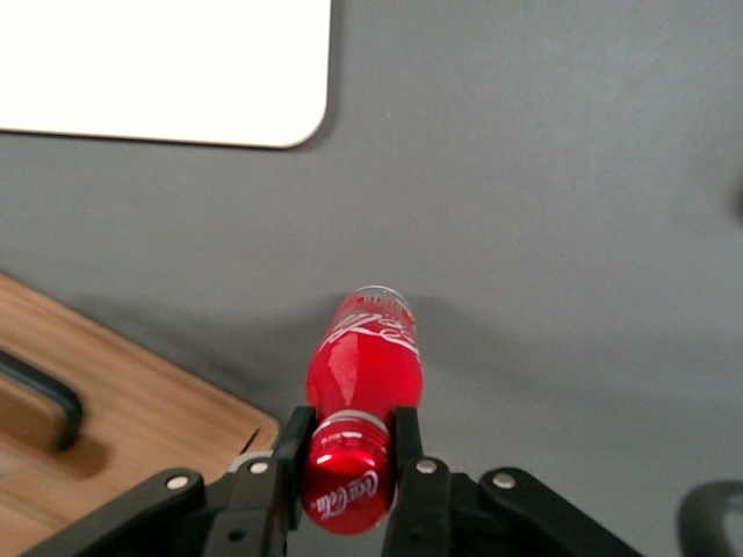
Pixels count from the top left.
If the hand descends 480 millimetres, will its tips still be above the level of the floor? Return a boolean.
False
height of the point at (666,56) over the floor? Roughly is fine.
Approx. 0 millimetres
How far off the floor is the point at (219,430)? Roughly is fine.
Approx. 54 millimetres
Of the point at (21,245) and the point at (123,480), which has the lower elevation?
The point at (21,245)
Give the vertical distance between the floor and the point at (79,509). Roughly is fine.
Approx. 157 millimetres
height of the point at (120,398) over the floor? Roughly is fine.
Approx. 74 millimetres
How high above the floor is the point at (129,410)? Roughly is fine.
Approx. 79 millimetres
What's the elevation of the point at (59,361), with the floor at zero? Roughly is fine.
Approx. 69 millimetres
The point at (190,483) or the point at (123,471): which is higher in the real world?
The point at (190,483)
